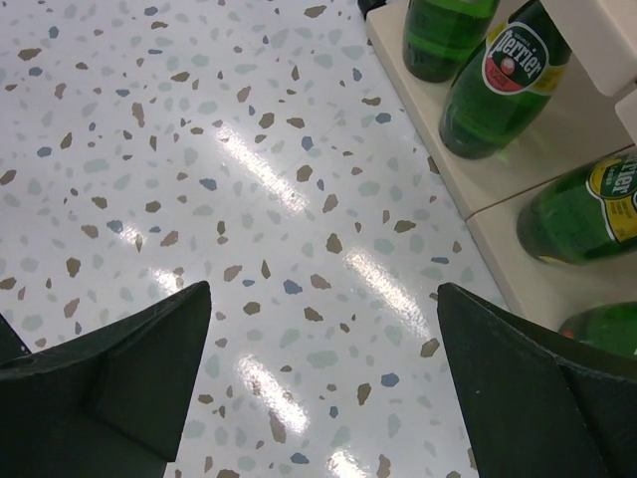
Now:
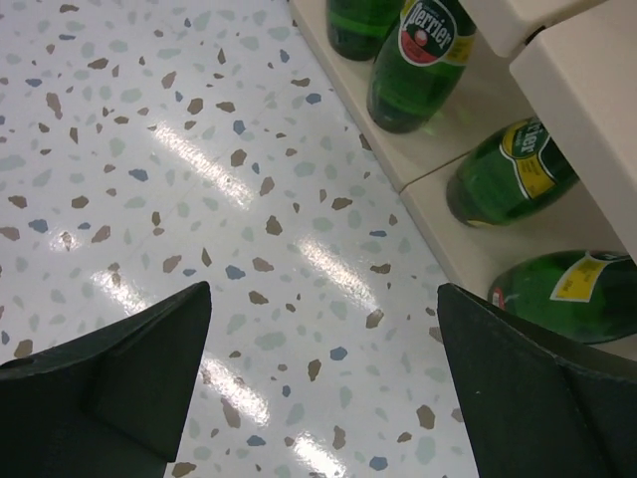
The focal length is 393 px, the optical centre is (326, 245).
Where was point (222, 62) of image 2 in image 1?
[295, 78]
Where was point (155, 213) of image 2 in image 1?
[221, 222]
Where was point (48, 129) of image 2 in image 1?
[131, 137]
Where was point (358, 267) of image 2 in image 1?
[417, 293]
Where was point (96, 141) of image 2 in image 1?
[172, 150]
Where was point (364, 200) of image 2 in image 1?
[428, 225]
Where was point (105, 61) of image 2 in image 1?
[186, 74]
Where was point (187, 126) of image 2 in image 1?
[257, 140]
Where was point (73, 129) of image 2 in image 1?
[152, 138]
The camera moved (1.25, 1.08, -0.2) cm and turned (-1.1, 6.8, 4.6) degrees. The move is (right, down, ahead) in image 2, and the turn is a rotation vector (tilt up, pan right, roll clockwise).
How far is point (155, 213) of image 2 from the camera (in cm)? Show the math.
Match in image 1: (221, 222)
Lens distortion: small
With the camera's turn undone = (221, 222) rotated by (1.1, -6.8, -4.6) degrees = (167, 224)
Disparity in x = 167 − 155 = 12 px
Pixels from centre = 167 − 326 = -159 px
Depth = (focal length × move right − pixels from centre × move ahead) ÷ disparity = (393 × 1.25 − (-159) × (-0.2)) ÷ 12 = (491.25 − 31.8) ÷ 12 = 459.45 ÷ 12 = 38.3 cm
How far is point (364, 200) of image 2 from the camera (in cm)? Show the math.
Match in image 1: (428, 225)
Lens distortion: small
With the camera's turn undone = (428, 225) rotated by (1.1, -6.8, -4.6) degrees = (377, 212)
Disparity in x = 377 − 364 = 13 px
Pixels from centre = 377 − 326 = 51 px
Depth = (focal length × move right − pixels from centre × move ahead) ÷ disparity = (393 × 1.25 − 51 × (-0.2)) ÷ 13 = (491.25 − (-10.2)) ÷ 13 = 501.45 ÷ 13 = 38.6 cm
